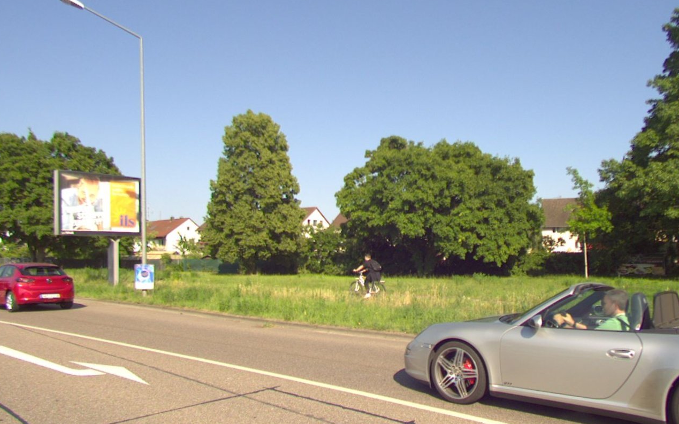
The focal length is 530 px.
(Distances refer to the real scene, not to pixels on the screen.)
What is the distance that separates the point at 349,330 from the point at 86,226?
18225 mm

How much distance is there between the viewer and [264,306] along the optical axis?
13929mm

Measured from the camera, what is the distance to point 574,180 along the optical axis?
33.7 m

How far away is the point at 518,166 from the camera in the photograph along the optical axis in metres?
38.1

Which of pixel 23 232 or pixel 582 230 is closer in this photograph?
pixel 582 230

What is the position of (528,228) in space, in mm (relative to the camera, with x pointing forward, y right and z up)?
(36947, 13373, -1107)

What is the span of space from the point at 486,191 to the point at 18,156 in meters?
46.4

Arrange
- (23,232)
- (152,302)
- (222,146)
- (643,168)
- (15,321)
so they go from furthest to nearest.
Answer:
(23,232)
(222,146)
(643,168)
(152,302)
(15,321)

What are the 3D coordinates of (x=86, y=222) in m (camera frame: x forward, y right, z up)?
(25.12, -11.53, -0.50)

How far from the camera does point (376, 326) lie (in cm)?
1094

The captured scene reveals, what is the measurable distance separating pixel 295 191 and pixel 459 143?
17.7 metres

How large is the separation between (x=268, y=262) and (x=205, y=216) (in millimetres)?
7651

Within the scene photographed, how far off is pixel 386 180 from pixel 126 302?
21.9 metres

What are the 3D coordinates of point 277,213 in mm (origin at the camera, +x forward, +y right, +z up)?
(48768, -5564, -166)

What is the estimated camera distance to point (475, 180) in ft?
122

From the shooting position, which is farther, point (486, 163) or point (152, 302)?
point (486, 163)

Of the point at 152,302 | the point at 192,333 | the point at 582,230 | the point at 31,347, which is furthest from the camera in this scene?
the point at 582,230

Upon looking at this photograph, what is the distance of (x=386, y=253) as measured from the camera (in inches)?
1995

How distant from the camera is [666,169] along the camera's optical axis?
30749 millimetres

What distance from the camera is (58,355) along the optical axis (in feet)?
28.2

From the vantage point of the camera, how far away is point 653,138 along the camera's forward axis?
1242 inches

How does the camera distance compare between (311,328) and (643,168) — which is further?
(643,168)

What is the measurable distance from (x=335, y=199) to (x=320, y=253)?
12.2 m
